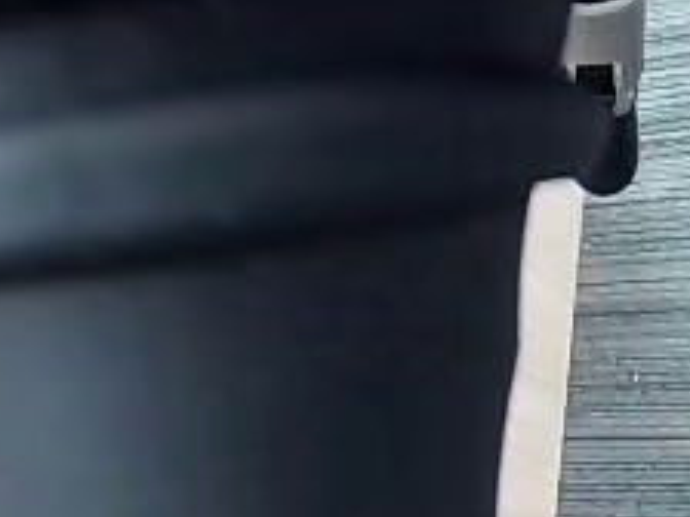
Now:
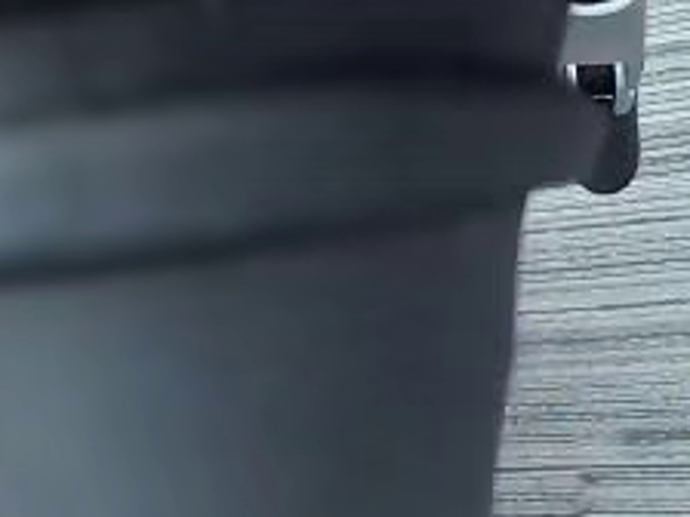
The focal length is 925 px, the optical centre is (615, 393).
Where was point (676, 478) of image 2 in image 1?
out of view
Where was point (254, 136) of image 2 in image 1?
on the gripper
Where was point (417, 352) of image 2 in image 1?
on the gripper
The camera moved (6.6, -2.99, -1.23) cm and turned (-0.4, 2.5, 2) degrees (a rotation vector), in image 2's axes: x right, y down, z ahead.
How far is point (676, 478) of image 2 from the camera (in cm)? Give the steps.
Match in image 1: out of view, so can't triangulate
Depth ≈ 65.1 cm
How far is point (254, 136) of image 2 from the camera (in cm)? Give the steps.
Match in image 1: it moves with the camera, so can't triangulate
Depth ≈ 4.8 cm
